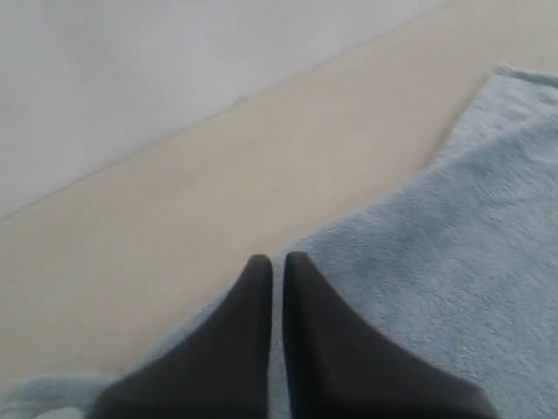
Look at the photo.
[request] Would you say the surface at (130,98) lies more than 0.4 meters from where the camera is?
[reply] yes
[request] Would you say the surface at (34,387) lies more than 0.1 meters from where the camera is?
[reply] yes
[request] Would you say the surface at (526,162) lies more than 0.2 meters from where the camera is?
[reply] yes
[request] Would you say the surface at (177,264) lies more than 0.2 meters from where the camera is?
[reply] yes
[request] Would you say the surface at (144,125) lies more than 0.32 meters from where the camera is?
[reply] yes
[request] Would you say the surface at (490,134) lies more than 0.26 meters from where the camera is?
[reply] yes
